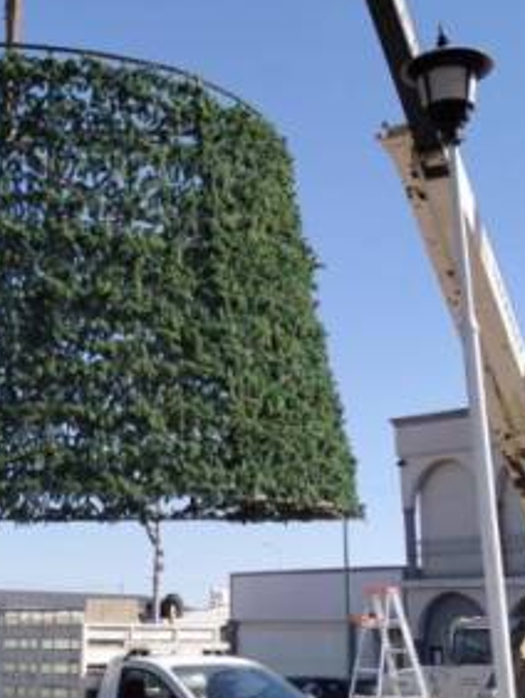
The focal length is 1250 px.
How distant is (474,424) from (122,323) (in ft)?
16.9

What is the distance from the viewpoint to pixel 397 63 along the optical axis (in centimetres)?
979

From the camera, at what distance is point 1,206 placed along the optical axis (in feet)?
37.1

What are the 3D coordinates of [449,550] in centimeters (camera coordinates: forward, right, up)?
(4190, 598, -644)

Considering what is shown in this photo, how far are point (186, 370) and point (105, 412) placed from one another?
2.78ft

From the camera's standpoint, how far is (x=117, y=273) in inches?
445

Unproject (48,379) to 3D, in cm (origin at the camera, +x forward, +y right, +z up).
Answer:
(1106, -190, -27)

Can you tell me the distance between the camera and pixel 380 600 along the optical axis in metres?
15.9

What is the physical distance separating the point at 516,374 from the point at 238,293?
14.9 ft

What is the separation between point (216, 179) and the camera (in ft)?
40.2

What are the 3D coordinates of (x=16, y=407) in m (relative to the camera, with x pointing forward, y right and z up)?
(11.08, -2.18, -0.51)

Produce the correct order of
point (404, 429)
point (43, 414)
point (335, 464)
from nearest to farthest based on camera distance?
point (43, 414), point (335, 464), point (404, 429)

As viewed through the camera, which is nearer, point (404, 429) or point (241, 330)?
point (241, 330)

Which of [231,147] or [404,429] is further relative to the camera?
[404,429]

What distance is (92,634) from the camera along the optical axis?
1335 centimetres

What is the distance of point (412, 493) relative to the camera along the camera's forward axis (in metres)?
43.0

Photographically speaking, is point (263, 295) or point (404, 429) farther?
point (404, 429)

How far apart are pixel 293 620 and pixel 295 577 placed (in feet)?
5.30

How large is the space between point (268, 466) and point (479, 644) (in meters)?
8.36

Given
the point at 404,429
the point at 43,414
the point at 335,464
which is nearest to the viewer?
the point at 43,414

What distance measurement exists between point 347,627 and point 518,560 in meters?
11.6

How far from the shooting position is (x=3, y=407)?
1109 cm

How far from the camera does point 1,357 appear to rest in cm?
1108
